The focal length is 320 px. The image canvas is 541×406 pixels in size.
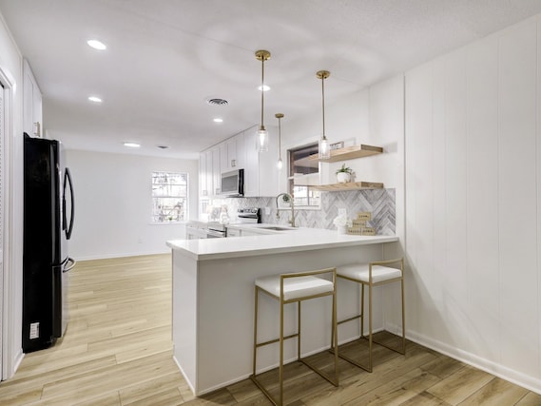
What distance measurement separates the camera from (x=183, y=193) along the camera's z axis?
8.00m

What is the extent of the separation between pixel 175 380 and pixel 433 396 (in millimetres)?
1623

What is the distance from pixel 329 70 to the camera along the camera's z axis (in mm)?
2722

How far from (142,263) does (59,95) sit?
371 cm

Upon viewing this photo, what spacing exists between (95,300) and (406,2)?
14.0 ft

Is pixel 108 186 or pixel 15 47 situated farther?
pixel 108 186

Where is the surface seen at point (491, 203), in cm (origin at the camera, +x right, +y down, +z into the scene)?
(152, 1, 216)

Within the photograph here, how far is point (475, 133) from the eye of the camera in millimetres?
2255

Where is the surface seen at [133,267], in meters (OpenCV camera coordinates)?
(-2.52, 1.19, 5.88)

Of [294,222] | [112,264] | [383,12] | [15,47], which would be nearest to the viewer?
[383,12]

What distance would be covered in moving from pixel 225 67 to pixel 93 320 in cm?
276

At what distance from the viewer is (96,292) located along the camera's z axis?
167 inches

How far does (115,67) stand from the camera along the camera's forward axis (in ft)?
8.70

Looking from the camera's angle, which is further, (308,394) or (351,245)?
(351,245)

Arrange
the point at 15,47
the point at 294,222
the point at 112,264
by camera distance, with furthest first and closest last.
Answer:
the point at 112,264
the point at 294,222
the point at 15,47

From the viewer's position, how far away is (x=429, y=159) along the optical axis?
8.40 feet

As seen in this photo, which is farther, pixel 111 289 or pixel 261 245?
pixel 111 289

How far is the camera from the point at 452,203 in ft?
7.87

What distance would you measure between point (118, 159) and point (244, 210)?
11.9ft

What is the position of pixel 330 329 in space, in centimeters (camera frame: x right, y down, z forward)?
(48, 102, 255)

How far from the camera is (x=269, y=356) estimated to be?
222cm

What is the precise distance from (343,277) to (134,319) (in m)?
2.21

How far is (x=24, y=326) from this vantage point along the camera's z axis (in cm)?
251
